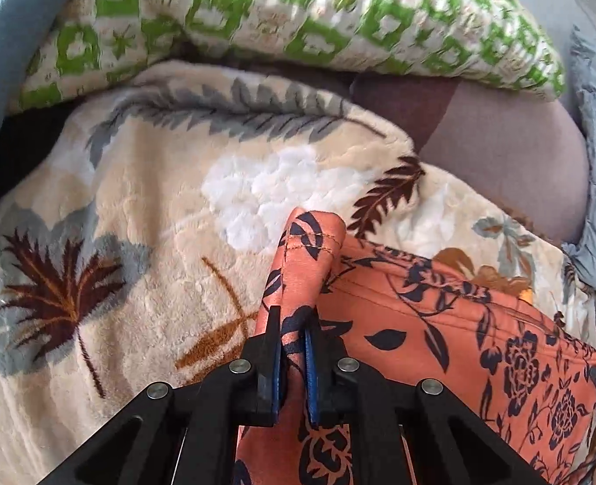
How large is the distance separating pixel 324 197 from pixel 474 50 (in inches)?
8.70

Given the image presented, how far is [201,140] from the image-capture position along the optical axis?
205 mm

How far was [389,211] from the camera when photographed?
0.235 metres

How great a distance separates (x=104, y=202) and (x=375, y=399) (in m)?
0.196

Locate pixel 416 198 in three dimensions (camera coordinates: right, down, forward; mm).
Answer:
(115, -43, 246)

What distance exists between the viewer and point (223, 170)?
0.669ft

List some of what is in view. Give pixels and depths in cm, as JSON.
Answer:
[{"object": "leaf-print blanket", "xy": [147, 206], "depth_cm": 16.8}, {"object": "orange floral garment", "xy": [440, 329], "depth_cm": 16.3}]

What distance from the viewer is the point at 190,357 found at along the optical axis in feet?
0.468

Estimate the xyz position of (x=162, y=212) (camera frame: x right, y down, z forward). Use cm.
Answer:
(-9.5, -2.1, 17.5)

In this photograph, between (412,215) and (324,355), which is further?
(412,215)

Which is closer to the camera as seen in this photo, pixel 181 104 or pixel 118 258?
pixel 118 258

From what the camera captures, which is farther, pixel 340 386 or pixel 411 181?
pixel 411 181

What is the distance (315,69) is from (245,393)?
10.53 inches

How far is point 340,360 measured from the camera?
0.082 metres

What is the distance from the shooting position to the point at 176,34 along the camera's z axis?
16.0 centimetres

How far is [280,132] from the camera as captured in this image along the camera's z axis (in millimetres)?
229

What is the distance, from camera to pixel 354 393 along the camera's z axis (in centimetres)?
7.1

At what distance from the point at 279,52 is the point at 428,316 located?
23.6cm
